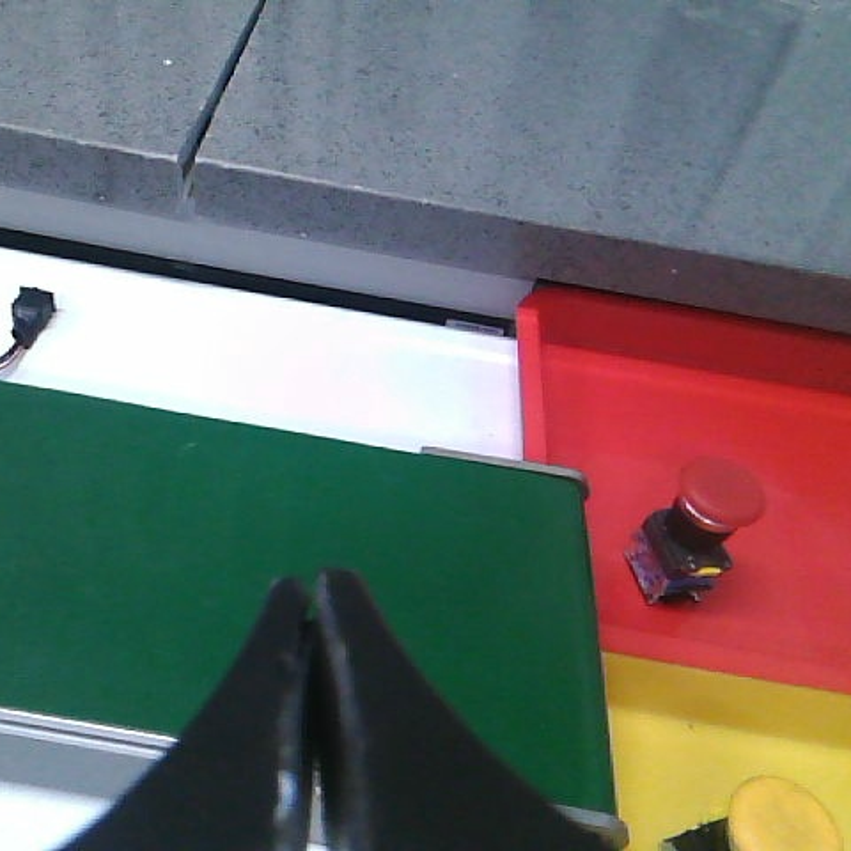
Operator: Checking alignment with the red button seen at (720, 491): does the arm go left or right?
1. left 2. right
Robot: 2
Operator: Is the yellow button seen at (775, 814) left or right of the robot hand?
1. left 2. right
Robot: 2
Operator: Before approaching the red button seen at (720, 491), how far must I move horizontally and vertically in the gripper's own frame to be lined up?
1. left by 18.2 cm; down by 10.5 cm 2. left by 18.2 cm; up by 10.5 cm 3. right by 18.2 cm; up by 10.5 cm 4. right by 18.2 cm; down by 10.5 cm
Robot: 4
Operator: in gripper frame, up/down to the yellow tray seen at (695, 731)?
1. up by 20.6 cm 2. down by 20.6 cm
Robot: 2
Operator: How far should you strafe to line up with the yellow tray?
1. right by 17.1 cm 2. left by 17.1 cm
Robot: 1
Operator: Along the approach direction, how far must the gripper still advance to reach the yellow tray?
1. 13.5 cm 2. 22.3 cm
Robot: 2
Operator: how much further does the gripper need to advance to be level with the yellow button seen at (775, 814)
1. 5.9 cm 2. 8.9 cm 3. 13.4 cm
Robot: 3
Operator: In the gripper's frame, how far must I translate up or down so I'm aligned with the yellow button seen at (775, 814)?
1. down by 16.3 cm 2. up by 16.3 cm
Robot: 1
